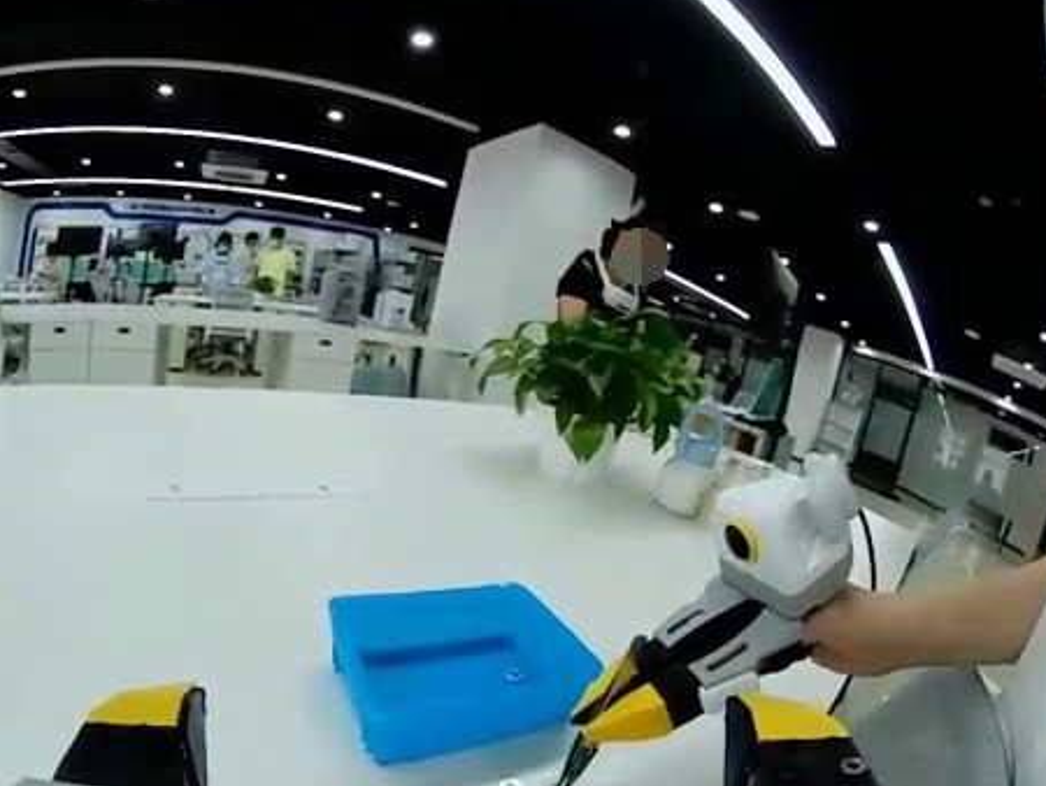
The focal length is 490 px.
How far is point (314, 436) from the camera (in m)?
0.834
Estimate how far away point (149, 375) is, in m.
2.077
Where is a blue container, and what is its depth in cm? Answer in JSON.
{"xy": [447, 670], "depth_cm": 35.2}
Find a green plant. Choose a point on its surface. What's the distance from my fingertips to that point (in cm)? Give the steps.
Where the fingertips would meet: at (486, 687), depth ≈ 11.6 cm
Green plant: at (612, 373), depth ≈ 74.8 cm
Ahead = object depth − fingertip depth = 74.8 − 11.6 = 63.2 cm
Right of the fingertips ≈ 21.7 cm
Down from the fingertips ≈ -19.2 cm
Total distance = √(ahead² + right² + down²) = √(63.2² + 21.7² + (-19.2)²) = 69.5 cm
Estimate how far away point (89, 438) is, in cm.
58.9
